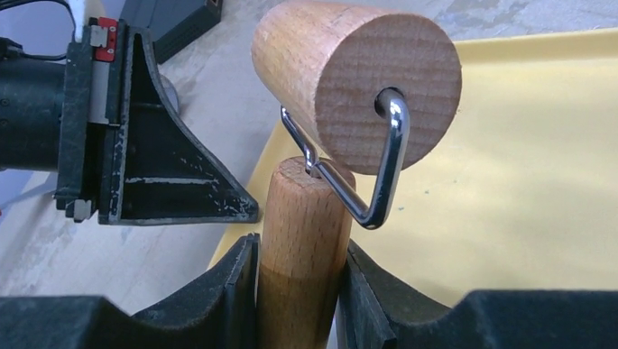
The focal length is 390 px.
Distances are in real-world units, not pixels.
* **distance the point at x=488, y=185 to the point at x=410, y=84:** 0.12 m.
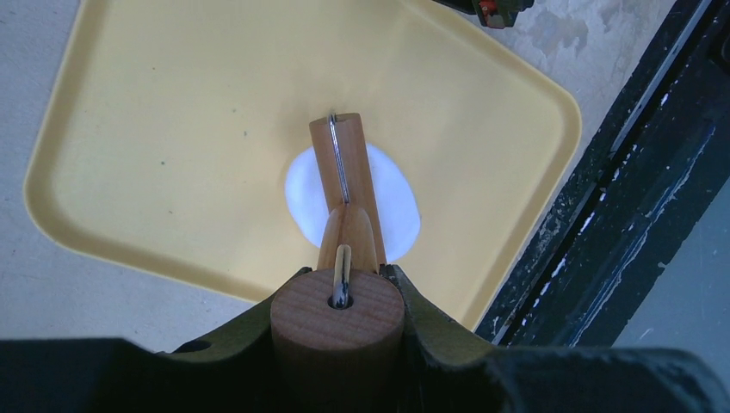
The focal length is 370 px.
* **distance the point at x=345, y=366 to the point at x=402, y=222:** 0.19 m.
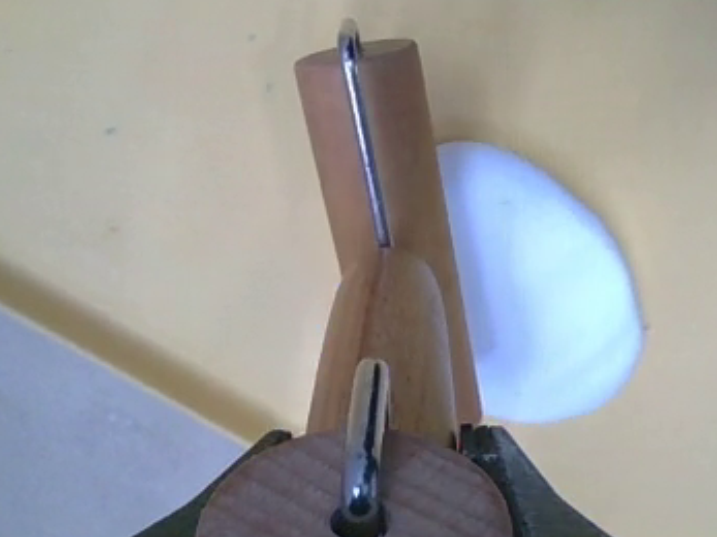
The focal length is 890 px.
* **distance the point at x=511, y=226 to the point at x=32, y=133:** 0.15 m.
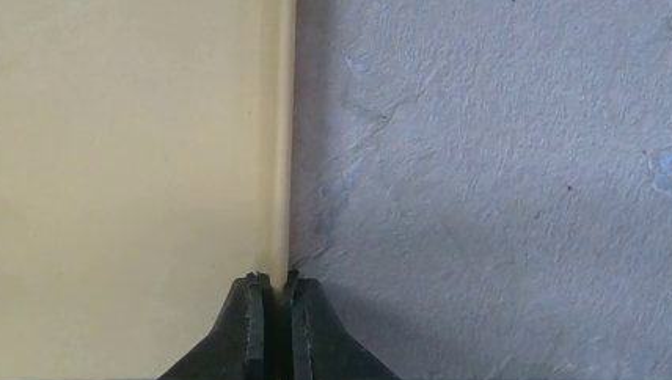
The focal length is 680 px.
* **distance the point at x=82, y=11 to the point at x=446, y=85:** 0.08 m.
